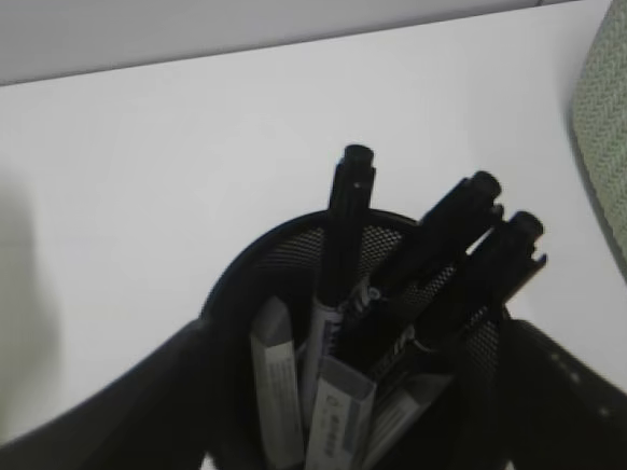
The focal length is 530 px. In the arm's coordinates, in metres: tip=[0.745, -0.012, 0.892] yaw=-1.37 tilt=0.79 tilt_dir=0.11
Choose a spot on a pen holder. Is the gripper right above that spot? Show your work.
Pen holder: at (472, 465)
Where the gripper would land: (343, 371)
Offset right in the picture ≈ 0.031 m
Offset up in the picture ≈ -0.023 m
Picture right, in the arm's axes = (cos(yaw), sin(yaw)) = (cos(-1.37), sin(-1.37)) = (0.199, -0.980)
Picture up, in the arm's axes = (-sin(yaw), cos(yaw)) = (0.980, 0.199)
Move = offset right * picture right + offset up * picture up = 0.031 * (0.199, -0.980) + (-0.023) * (0.980, 0.199) = (-0.016, -0.035) m
New position = tip + move = (0.745, -0.012) + (-0.016, -0.035) = (0.729, -0.047) m
Distance to move = sqrt((-0.016)^2 + (-0.035)^2) = 0.038 m
Lined up (within 0.02 m)? 0.038 >= 0.02, so no
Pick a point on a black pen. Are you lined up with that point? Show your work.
Black pen: at (352, 182)
Where the gripper would land: (343, 371)
Offset right in the picture ≈ -0.001 m
Offset up in the picture ≈ 0.040 m
Picture right, in the arm's axes = (cos(yaw), sin(yaw)) = (cos(-1.37), sin(-1.37)) = (0.199, -0.980)
Picture up, in the arm's axes = (-sin(yaw), cos(yaw)) = (0.980, 0.199)
Move = offset right * picture right + offset up * picture up = -0.001 * (0.199, -0.980) + 0.040 * (0.980, 0.199) = (0.039, 0.009) m
New position = tip + move = (0.745, -0.012) + (0.039, 0.009) = (0.784, -0.003) m
Distance to move = sqrt(0.039^2 + 0.009^2) = 0.040 m
Lined up (within 0.02 m)? 0.040 >= 0.02, so no
